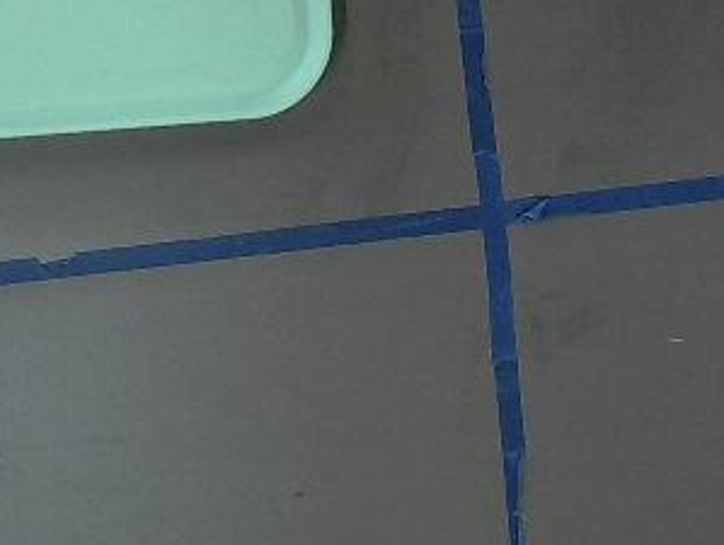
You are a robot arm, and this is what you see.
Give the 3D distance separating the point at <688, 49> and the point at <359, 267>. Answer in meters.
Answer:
0.165 meters
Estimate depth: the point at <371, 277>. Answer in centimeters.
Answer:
47.8 centimeters
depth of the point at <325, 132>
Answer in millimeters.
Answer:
465 millimeters
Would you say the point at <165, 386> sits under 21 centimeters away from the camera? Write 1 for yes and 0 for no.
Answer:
0
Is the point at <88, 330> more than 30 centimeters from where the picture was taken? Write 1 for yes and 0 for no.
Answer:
1
